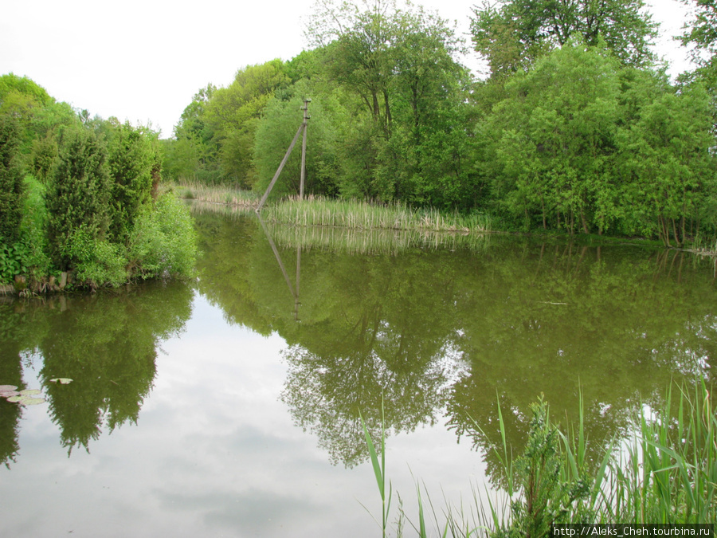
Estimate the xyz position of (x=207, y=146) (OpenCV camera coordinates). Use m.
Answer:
(-15.45, -12.55, 50.44)

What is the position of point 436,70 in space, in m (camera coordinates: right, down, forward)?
(3.67, -9.37, 23.28)

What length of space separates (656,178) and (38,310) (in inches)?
736

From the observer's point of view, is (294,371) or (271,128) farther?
(271,128)

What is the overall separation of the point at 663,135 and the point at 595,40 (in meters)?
9.01

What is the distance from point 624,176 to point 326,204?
40.9ft

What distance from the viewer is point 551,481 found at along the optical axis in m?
1.80

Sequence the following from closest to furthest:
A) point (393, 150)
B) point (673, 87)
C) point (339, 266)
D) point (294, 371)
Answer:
1. point (294, 371)
2. point (339, 266)
3. point (673, 87)
4. point (393, 150)

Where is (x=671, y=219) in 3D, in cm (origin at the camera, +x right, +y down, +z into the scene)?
(1242, -196, 1958)

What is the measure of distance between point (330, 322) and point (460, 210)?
2035cm

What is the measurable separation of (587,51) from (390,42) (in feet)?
28.7

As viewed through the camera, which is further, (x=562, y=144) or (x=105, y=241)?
(x=562, y=144)

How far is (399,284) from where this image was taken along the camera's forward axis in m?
9.20

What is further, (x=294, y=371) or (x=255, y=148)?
(x=255, y=148)

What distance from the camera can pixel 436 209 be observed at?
25000mm

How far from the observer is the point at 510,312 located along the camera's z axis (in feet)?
24.1

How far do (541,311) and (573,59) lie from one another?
52.5 ft

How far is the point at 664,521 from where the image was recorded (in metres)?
1.90

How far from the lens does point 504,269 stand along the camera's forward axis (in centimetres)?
1159

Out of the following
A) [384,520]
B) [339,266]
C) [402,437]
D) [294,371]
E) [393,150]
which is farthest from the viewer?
[393,150]

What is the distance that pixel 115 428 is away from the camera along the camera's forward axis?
3.44 metres

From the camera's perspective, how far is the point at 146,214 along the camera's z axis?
8.09 meters

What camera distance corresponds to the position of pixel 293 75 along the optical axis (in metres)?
49.8
